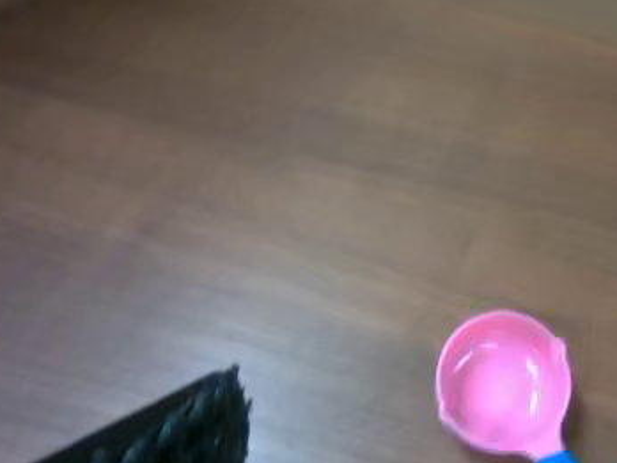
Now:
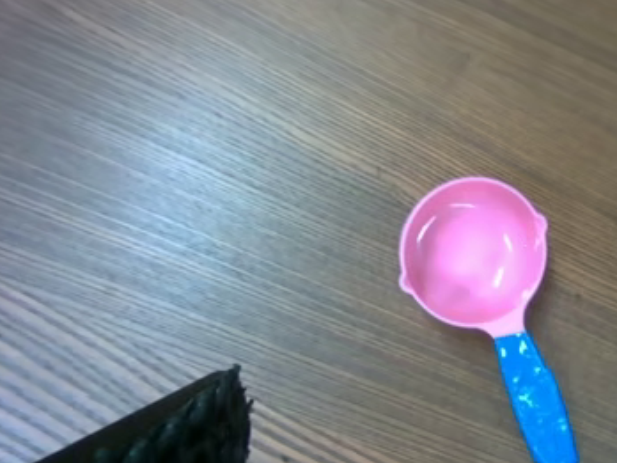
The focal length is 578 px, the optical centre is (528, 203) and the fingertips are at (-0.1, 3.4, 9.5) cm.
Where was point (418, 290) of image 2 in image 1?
[458, 421]
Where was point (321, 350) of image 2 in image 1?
out of view
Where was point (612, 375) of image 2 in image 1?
out of view
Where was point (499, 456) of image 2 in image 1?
out of view
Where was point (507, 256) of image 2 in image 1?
[535, 381]
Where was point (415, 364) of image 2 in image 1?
out of view
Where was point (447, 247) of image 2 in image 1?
[480, 389]
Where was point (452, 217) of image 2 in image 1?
[480, 358]
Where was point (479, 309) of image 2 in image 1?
[517, 439]
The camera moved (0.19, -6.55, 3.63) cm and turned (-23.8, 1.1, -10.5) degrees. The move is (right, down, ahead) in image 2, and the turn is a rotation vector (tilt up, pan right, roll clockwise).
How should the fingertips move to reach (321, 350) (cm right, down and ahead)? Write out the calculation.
In image 1: out of view, so can't triangulate
Estimated depth ≈ 28.8 cm
Right of the camera = (x − centre x) × depth / focal length = (321 − 528) × 28.8 / 578 = -10.3 cm
Down from the camera = (y − centre y) × depth / focal length = (350 − 203) × 28.8 / 578 = 7.3 cm
Offset = (right, down, depth) − fingertips = (-10.3, 7.3, 28.8) − (-0.1, 3.4, 9.5) = (-10.2, 3.9, 19.3) cm
Between the fingers? no
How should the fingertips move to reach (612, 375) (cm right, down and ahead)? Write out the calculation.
In image 1: out of view, so can't triangulate
Estimated depth ≈ 31.9 cm
Right of the camera = (x − centre x) × depth / focal length = (612 − 528) × 31.9 / 578 = 4.6 cm
Down from the camera = (y − centre y) × depth / focal length = (375 − 203) × 31.9 / 578 = 9.5 cm
Offset = (right, down, depth) − fingertips = (4.6, 9.5, 31.9) − (-0.1, 3.4, 9.5) = (4.7, 6.1, 22.4) cm
Between the fingers? no
